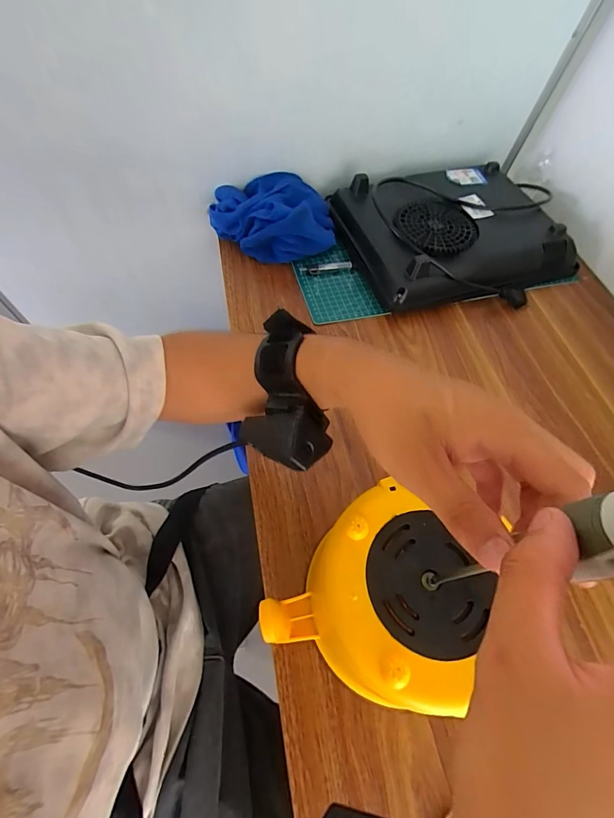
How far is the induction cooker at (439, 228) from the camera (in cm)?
61.8
